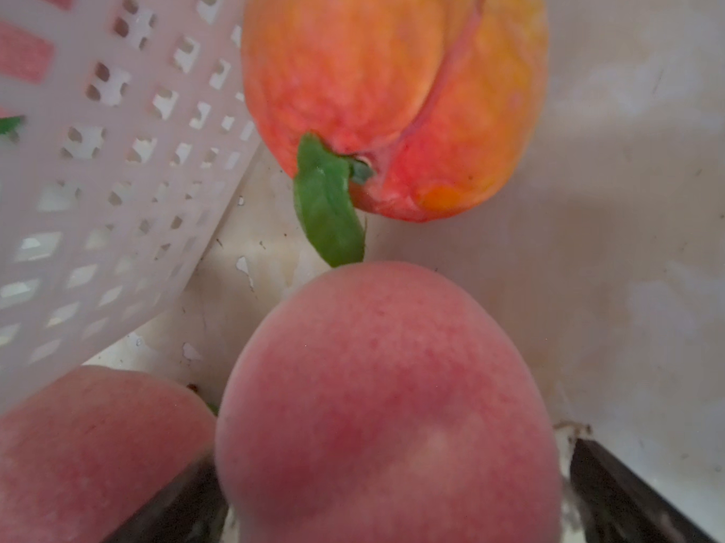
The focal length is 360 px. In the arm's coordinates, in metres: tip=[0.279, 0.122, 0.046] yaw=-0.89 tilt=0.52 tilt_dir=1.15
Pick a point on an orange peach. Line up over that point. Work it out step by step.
Orange peach: at (395, 48)
Where the gripper would land: (402, 467)
Gap right in the picture ~ 0.007 m
Gap up in the picture ~ 0.086 m
Picture right, in the arm's axes = (cos(yaw), sin(yaw)) = (cos(-0.89), sin(-0.89)) = (0.629, -0.777)
Picture up, in the arm's axes = (-sin(yaw), cos(yaw)) = (0.777, 0.629)
Move = gap right * picture right + gap up * picture up = 0.007 * (0.629, -0.777) + 0.086 * (0.777, 0.629) = (0.071, 0.049) m
Goal = tip + move = (0.279, 0.122) + (0.071, 0.049) = (0.350, 0.171) m
Distance to move = sqrt(0.071**2 + 0.049**2) = 0.086 m
Lined up before moving (within 0.02 m)? 0.086 >= 0.02, so no
